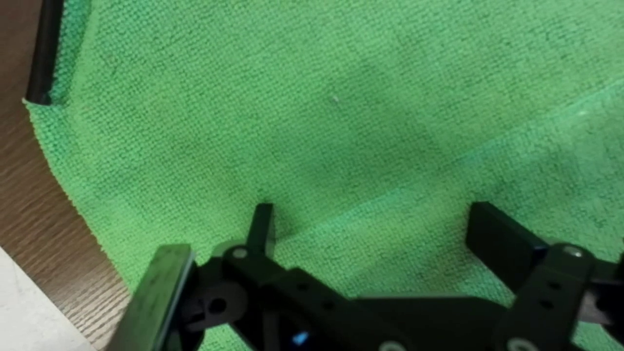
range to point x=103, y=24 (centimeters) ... 15
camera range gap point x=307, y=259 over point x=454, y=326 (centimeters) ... 8
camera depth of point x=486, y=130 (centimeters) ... 15
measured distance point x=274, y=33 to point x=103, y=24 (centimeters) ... 7
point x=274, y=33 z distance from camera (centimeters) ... 15
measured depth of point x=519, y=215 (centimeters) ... 15
